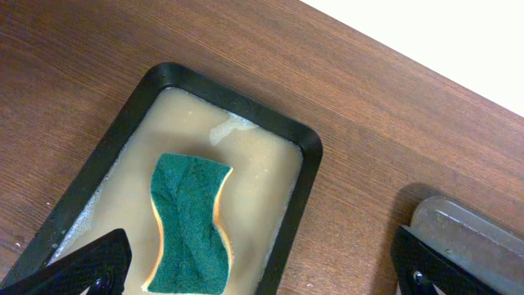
<question>After a 41 cm push forward along its pointing axis, is the end effector still shy of the small tray at (258, 176)?</question>
<answer>No.</answer>
<question>Does the ray from the fingers go within 5 cm of the small tray at (258, 176)?</question>
<answer>No.</answer>
